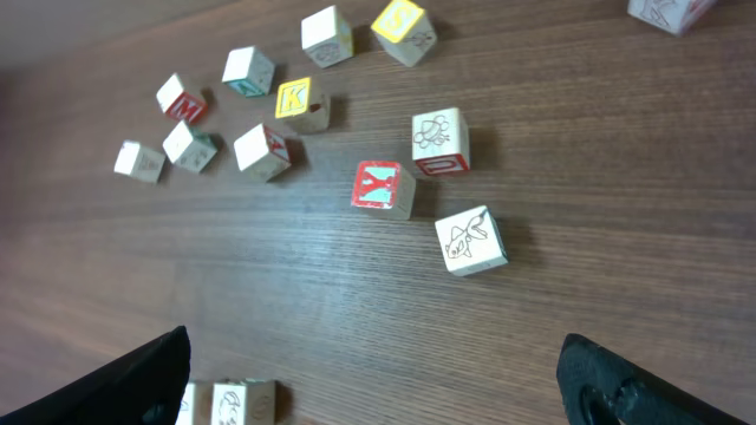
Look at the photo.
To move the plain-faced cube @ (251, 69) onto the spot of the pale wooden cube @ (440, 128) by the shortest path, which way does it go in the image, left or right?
right
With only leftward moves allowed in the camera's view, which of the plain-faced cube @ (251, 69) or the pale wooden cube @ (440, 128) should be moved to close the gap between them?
the pale wooden cube
